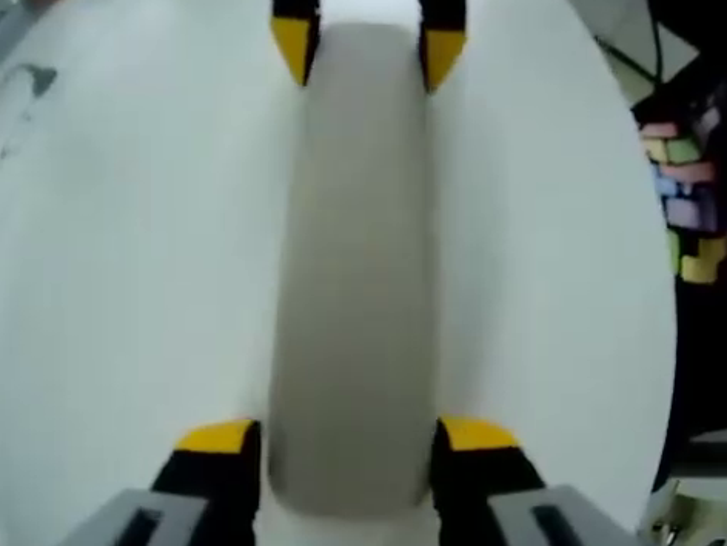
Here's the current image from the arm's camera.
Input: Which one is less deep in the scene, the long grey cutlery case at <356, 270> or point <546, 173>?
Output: the long grey cutlery case at <356, 270>
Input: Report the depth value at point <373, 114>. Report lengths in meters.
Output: approx. 0.124 m
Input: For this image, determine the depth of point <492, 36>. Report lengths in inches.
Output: approx. 7.6 in
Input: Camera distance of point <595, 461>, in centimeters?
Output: approx. 11.6 cm
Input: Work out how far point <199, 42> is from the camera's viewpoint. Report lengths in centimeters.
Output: approx. 17.8 cm
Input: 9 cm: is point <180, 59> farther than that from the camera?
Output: yes
